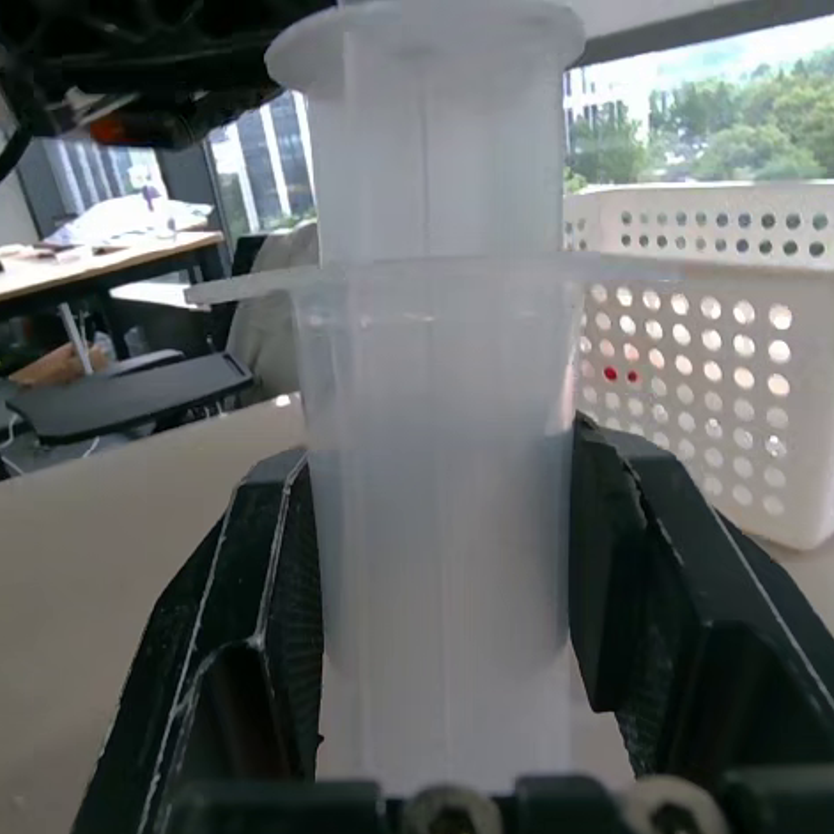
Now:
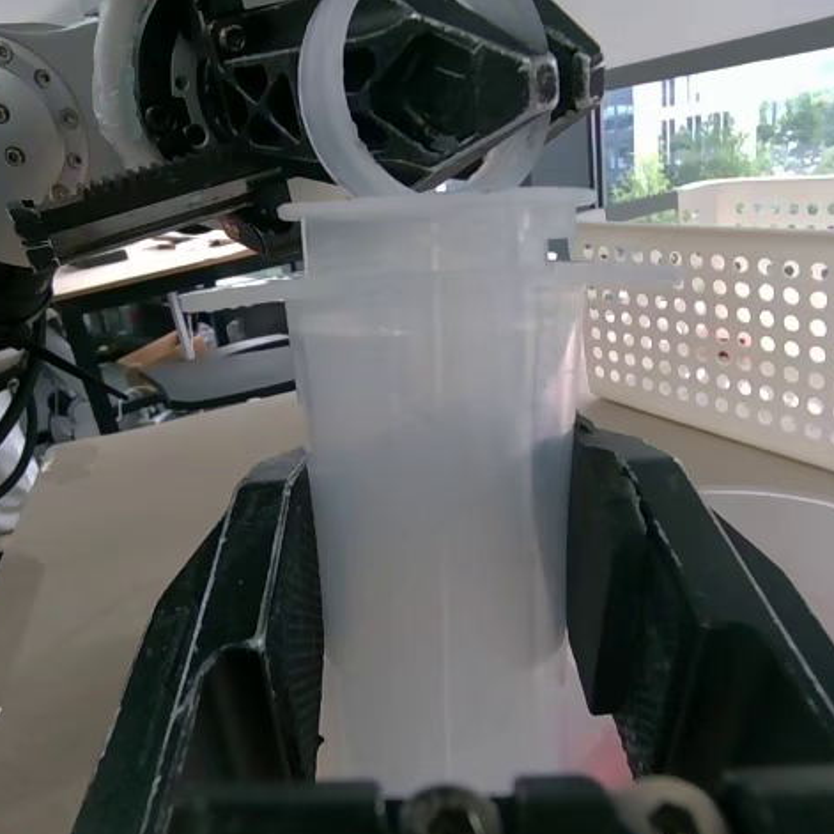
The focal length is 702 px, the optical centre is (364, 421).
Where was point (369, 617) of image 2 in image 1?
moved
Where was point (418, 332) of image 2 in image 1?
moved
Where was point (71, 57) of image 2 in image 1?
out of view
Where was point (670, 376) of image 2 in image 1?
hidden
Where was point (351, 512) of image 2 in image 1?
moved
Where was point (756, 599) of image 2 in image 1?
on the gripper
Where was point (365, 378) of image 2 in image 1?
moved
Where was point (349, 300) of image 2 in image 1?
moved
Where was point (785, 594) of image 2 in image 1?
on the gripper
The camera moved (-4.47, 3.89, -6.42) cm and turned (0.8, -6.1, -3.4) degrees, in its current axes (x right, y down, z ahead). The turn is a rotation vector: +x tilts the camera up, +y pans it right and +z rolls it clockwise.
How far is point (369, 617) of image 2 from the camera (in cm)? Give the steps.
Match in image 1: it moved, so can't triangulate
Depth ~ 8.8 cm
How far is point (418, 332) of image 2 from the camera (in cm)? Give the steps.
Match in image 1: it moved, so can't triangulate
Depth ~ 7.8 cm
